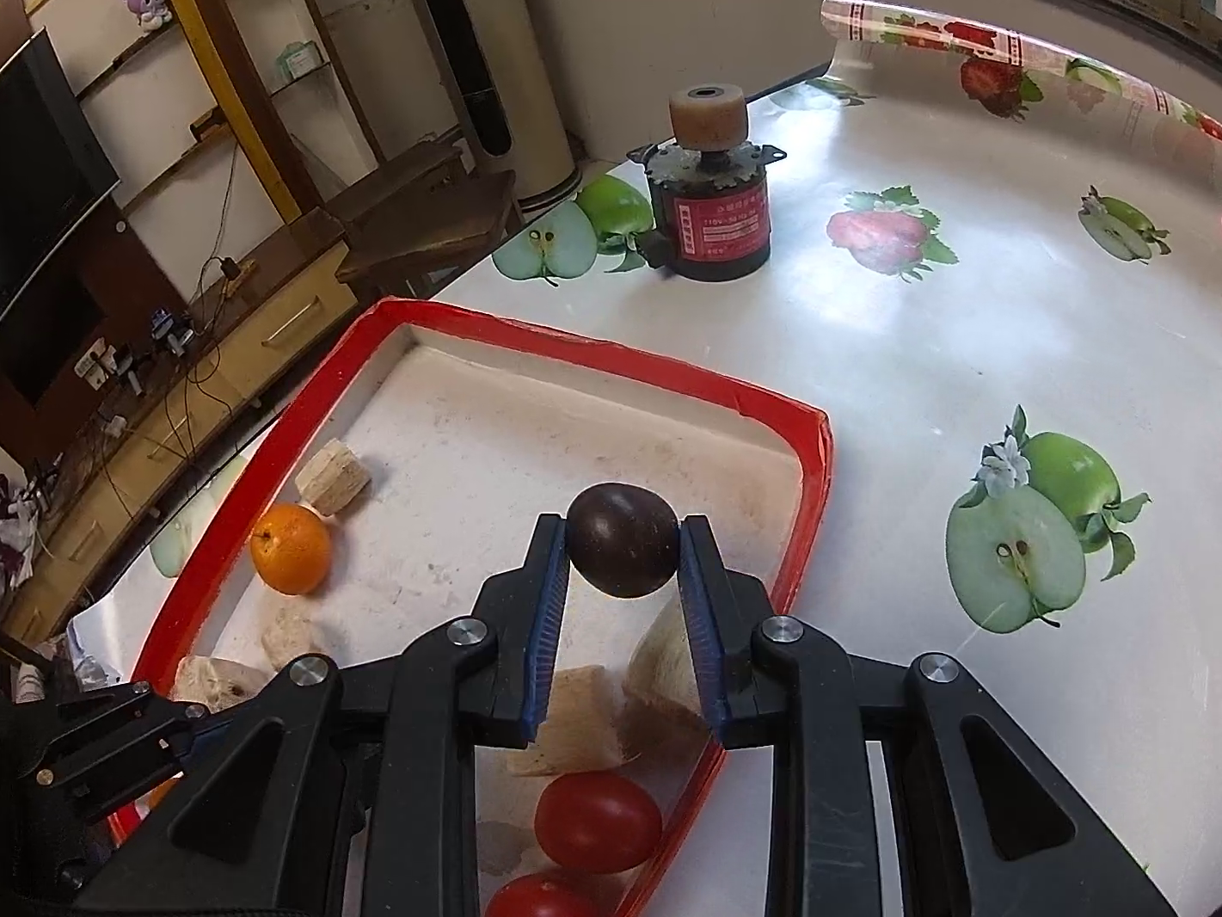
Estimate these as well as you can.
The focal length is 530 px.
How much is the width of the dark plum at [623, 539], in metres? Tell me briefly.

Roughly 0.026 m.

